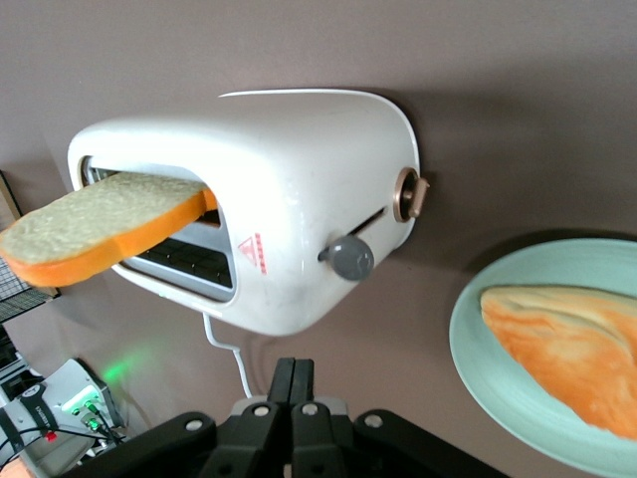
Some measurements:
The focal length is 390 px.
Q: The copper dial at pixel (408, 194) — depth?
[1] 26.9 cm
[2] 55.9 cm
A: 1
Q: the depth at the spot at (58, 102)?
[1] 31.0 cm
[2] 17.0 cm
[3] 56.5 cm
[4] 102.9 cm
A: 3
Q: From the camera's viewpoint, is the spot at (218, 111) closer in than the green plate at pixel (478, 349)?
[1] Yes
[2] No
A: 1
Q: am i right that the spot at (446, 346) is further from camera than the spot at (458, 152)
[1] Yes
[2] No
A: 1
